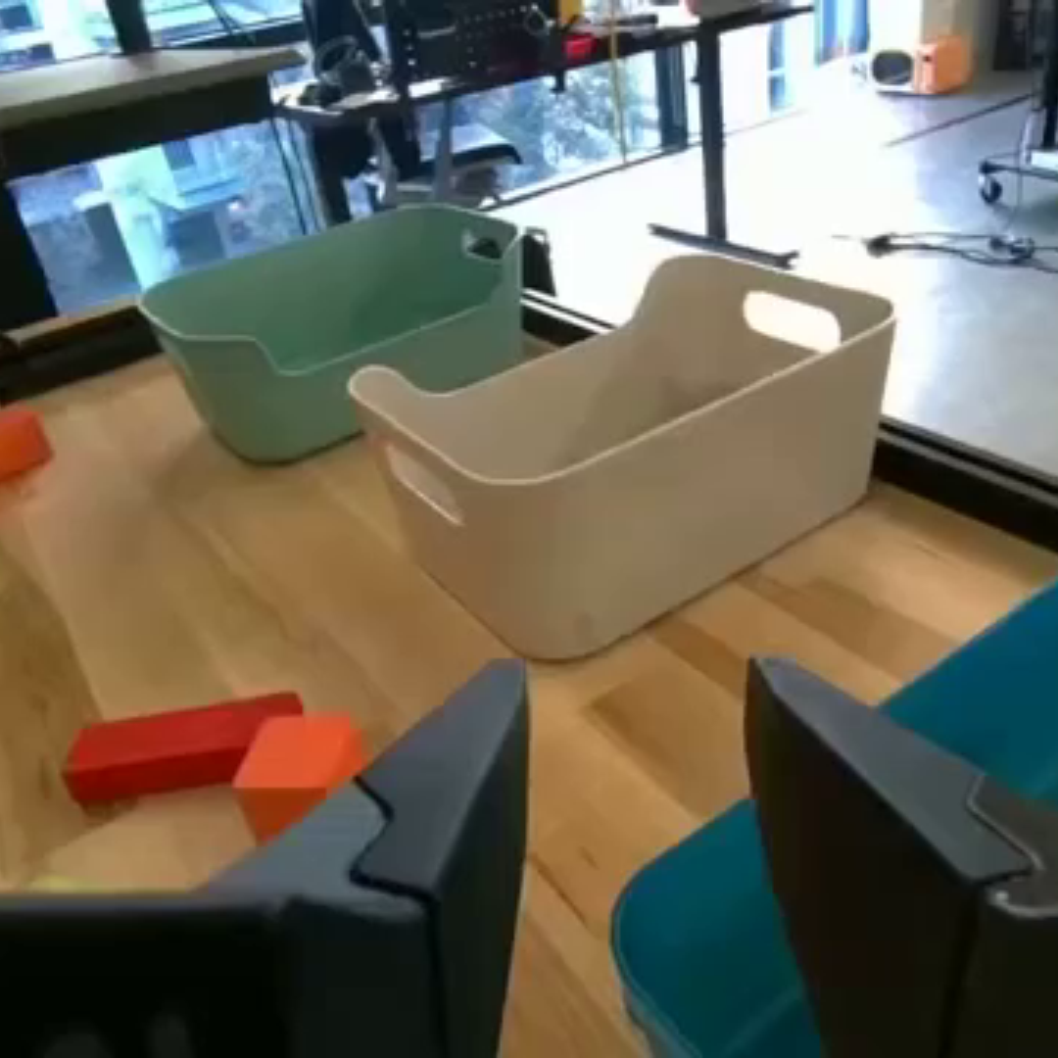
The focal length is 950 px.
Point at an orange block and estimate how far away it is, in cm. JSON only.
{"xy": [307, 759], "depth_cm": 28.0}
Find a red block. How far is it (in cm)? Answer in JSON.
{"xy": [148, 753], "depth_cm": 31.7}
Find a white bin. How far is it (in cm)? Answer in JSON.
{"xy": [606, 474], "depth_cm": 30.7}
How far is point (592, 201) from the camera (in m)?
3.97
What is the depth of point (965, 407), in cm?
221.0
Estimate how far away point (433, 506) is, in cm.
35.9
